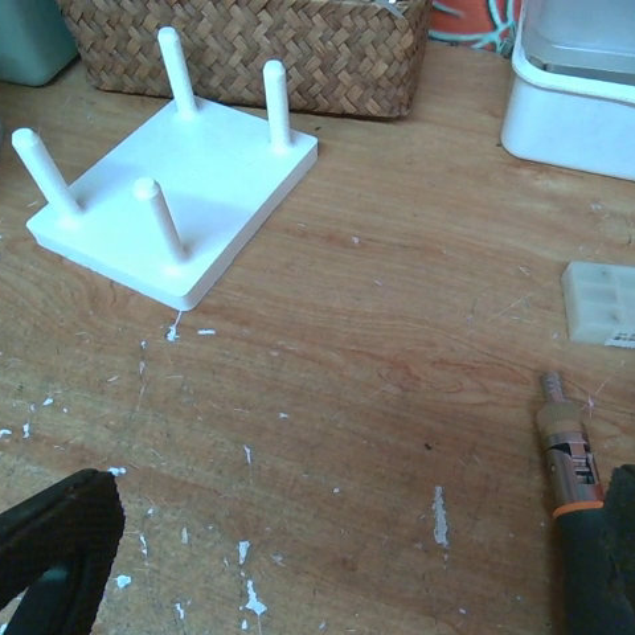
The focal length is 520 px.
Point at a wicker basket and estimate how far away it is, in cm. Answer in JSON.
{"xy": [351, 56], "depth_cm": 35.0}
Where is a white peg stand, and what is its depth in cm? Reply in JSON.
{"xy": [166, 211], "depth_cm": 26.4}
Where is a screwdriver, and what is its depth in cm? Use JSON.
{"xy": [597, 609], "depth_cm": 19.8}
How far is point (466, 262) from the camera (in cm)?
32.7
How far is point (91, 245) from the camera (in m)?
0.304
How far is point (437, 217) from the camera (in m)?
0.348
